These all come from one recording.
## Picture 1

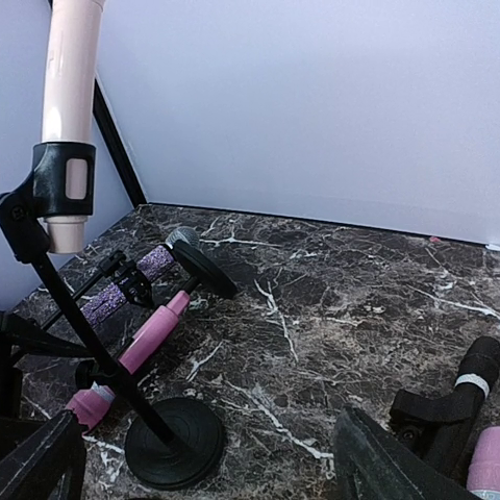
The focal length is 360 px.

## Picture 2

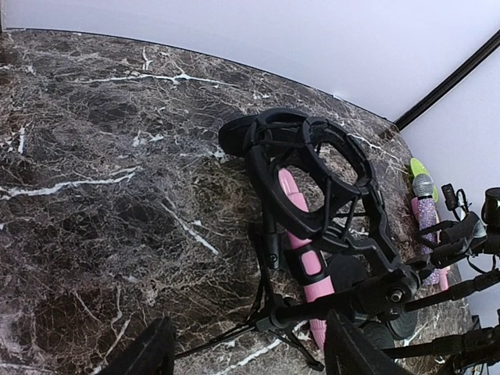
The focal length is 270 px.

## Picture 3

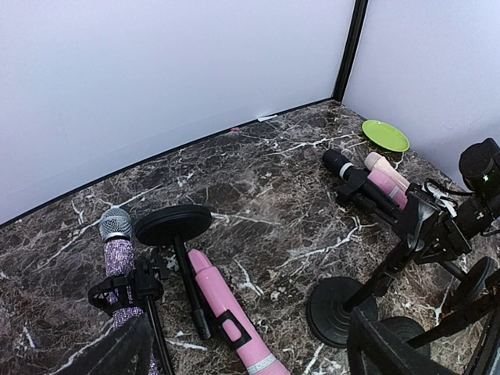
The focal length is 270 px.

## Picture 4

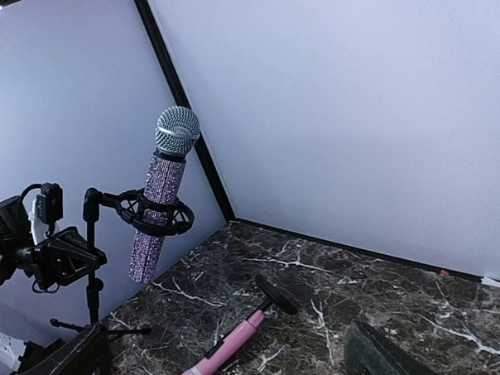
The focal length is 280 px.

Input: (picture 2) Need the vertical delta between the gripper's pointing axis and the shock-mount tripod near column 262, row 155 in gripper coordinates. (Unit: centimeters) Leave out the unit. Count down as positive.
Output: -5
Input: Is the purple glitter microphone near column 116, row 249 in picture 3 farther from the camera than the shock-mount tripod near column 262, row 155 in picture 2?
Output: yes
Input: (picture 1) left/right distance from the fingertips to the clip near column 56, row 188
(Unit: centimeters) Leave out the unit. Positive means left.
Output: +9
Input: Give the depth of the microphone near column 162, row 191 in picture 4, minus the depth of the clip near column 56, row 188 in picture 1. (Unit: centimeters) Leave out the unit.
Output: 11
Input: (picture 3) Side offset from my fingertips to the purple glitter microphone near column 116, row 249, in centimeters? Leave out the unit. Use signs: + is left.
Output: +17
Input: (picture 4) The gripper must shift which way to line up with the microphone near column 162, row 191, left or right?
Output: left
